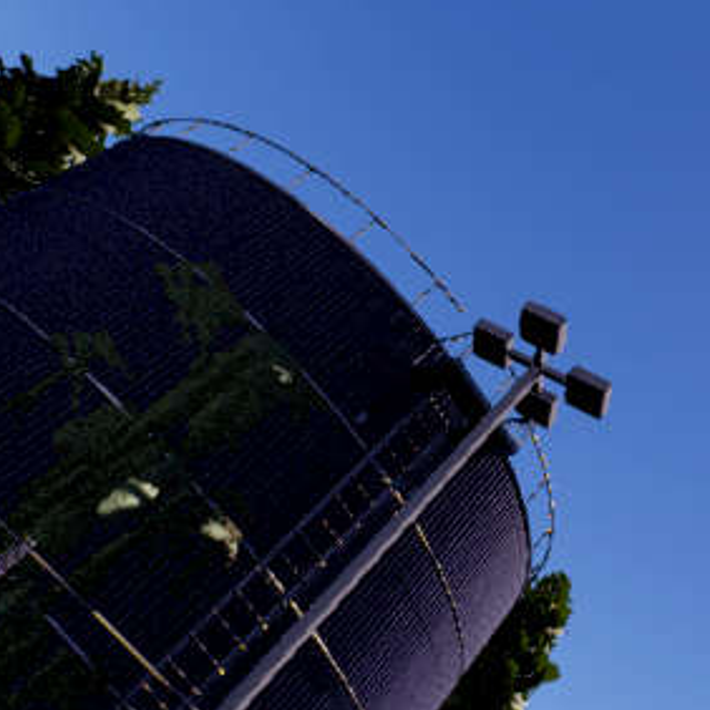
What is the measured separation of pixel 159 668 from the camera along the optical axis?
14.3 metres

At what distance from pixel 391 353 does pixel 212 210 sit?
5220mm

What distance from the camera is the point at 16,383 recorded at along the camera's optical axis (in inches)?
616

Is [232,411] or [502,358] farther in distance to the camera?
[232,411]

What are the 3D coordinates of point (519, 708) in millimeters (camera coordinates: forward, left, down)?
(31188, -6541, 13573)

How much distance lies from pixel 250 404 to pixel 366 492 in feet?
10.0

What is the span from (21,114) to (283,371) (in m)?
14.9

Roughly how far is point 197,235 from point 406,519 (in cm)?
954

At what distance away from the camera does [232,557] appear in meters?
15.1

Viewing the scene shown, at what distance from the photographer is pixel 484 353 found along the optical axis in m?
13.3

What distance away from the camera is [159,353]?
16.4 metres

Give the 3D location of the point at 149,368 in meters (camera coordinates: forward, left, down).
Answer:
(16.16, 3.82, 0.24)

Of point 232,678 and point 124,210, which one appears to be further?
point 124,210

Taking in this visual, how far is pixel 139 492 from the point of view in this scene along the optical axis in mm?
14234

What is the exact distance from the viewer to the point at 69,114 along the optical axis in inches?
1030

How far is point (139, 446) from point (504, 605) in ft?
37.3

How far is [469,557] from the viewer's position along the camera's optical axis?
19018mm

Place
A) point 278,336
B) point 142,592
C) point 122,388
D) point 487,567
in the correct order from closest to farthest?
point 142,592
point 122,388
point 278,336
point 487,567

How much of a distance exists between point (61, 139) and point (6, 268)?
32.4 ft

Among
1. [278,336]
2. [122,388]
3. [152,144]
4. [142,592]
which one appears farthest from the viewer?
[152,144]

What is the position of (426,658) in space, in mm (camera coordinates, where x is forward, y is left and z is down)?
(18746, -1771, 6913)

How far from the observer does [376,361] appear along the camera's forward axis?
1768 centimetres

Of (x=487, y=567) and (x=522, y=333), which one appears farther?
(x=487, y=567)
